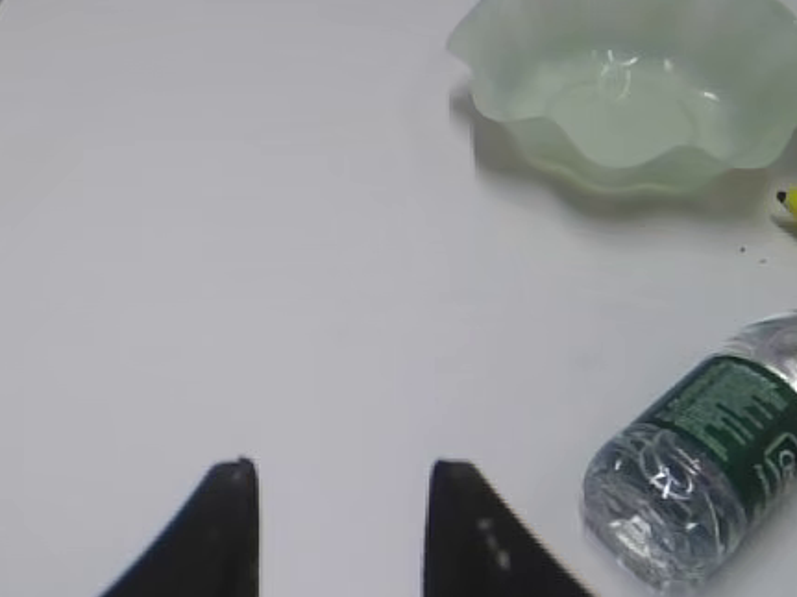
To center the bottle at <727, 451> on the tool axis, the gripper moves 0.15 m right and 0.11 m down.
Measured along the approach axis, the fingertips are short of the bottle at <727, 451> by 0.20 m.
